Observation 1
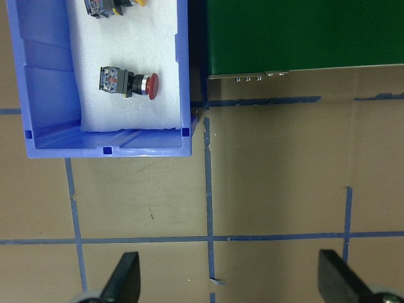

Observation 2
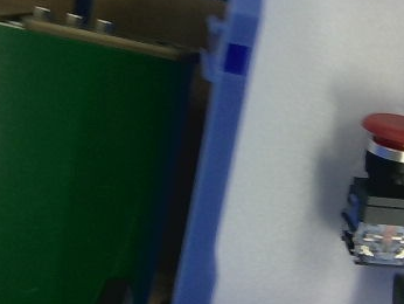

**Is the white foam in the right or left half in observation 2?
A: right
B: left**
A

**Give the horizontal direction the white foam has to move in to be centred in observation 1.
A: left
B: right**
B

